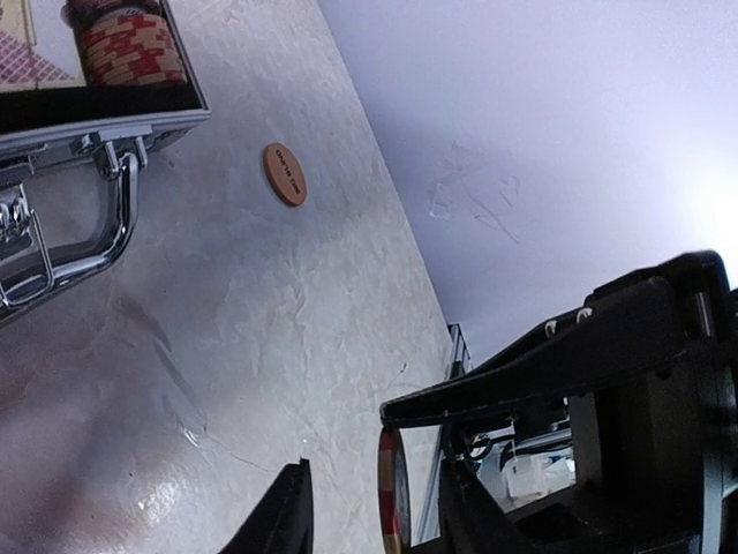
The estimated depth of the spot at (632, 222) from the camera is five hundred seventy-seven millimetres.
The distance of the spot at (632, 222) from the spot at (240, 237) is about six hundred twenty-seven millimetres.
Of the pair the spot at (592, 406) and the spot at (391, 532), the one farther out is the spot at (592, 406).
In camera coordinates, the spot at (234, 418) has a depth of one hundred sixty-six millimetres.
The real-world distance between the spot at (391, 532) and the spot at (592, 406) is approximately seventy-eight millimetres.
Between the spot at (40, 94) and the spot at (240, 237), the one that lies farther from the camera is the spot at (240, 237).
